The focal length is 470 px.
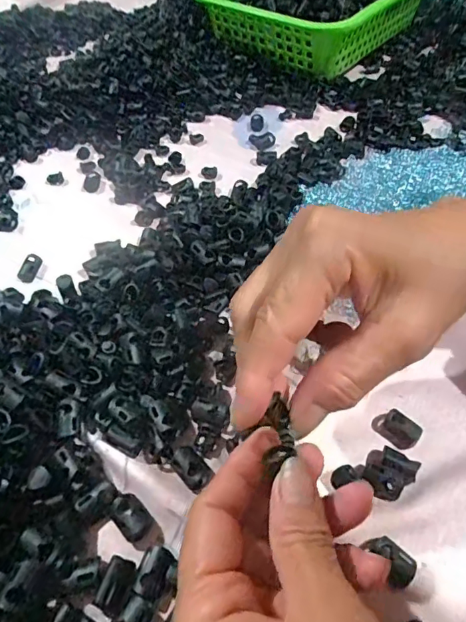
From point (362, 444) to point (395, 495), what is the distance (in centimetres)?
3.2

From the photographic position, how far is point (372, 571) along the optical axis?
0.606ft

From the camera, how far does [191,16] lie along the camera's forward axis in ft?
1.783

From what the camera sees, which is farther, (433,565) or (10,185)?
(10,185)

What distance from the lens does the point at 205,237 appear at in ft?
1.096

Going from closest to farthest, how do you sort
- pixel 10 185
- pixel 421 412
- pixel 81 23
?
pixel 421 412
pixel 10 185
pixel 81 23

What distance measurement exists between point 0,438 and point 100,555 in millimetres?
75

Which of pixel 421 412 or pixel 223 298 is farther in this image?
pixel 223 298

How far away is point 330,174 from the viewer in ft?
1.316

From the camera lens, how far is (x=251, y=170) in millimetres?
432

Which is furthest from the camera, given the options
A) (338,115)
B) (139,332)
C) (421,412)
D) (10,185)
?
(338,115)

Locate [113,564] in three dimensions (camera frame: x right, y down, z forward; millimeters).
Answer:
(-52, 110, 227)

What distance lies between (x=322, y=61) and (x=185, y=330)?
0.360m

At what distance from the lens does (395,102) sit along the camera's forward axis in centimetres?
48.0

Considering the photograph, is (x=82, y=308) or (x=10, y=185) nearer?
(x=82, y=308)

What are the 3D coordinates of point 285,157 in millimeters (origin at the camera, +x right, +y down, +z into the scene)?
(49, -143, 421)

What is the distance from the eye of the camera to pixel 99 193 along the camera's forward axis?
0.425 m

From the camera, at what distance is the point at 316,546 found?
0.176 metres

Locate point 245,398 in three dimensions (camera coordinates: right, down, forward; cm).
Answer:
(0.5, 3.4, 19.2)

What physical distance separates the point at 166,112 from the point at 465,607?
469 mm

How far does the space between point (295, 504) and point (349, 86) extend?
468mm

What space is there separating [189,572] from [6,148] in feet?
1.407

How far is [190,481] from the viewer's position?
253 mm
